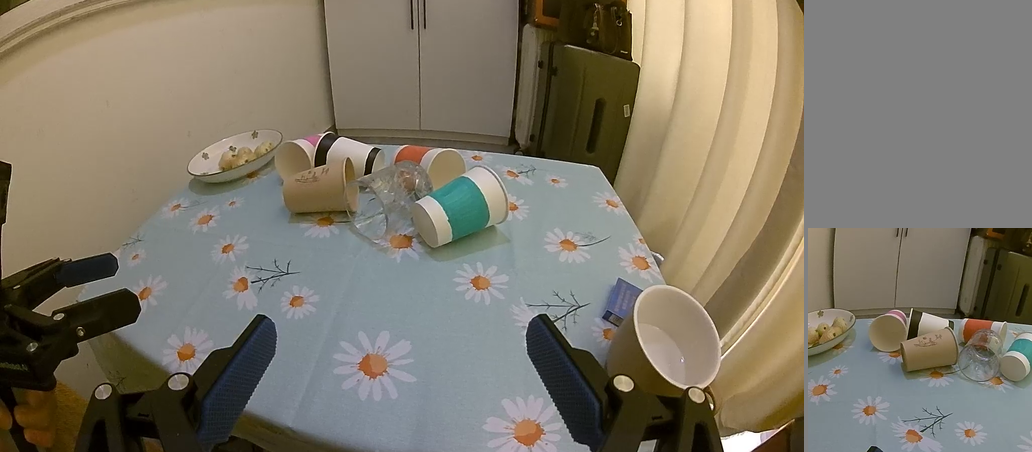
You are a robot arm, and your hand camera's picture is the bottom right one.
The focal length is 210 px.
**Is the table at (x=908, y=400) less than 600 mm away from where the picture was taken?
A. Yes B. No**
A

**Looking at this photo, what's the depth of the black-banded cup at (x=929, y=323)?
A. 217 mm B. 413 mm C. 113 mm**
B

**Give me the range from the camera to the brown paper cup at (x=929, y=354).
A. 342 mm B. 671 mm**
A

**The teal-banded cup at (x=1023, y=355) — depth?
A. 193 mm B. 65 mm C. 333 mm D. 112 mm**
C

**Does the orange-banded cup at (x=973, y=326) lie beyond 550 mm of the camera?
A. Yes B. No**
B

